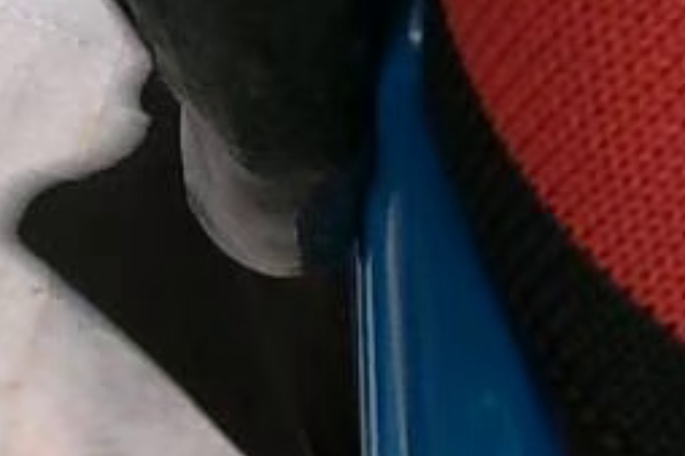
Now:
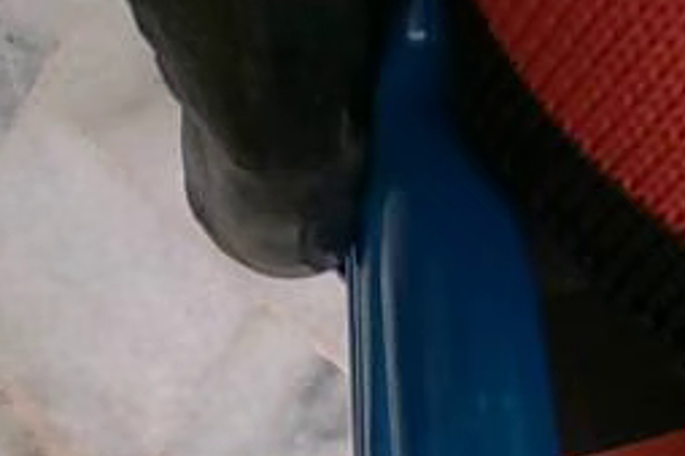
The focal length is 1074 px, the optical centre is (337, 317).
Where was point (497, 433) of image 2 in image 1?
on the gripper
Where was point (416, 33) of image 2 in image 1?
on the gripper
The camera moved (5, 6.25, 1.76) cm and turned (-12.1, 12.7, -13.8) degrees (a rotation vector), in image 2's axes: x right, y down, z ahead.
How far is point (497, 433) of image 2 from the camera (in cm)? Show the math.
In image 1: it moves with the camera, so can't triangulate
Depth by eye ≈ 6.2 cm
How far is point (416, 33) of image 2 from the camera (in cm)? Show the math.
In image 1: it moves with the camera, so can't triangulate
Depth by eye ≈ 6.4 cm
